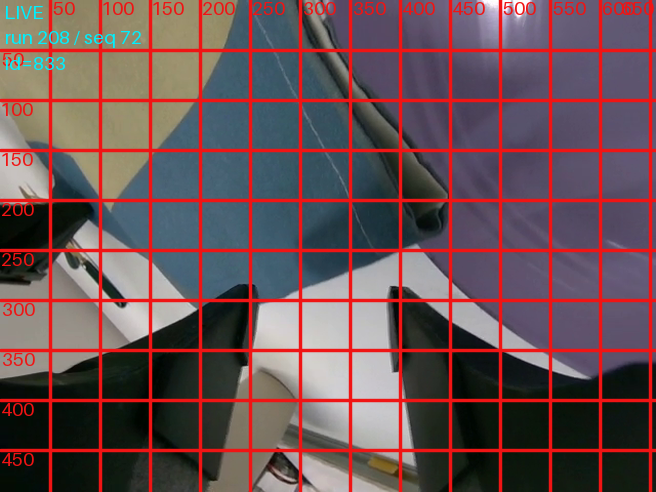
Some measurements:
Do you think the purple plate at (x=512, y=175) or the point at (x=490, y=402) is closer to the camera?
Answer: point at (x=490, y=402)
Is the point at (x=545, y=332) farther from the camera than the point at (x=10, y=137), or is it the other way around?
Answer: point at (x=10, y=137)
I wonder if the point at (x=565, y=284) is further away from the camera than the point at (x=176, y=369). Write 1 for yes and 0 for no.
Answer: 1
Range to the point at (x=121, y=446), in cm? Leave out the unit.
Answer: 6.3
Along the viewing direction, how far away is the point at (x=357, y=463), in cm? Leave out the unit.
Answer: 39.2
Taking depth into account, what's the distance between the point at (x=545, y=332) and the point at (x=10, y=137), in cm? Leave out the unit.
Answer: 51.2
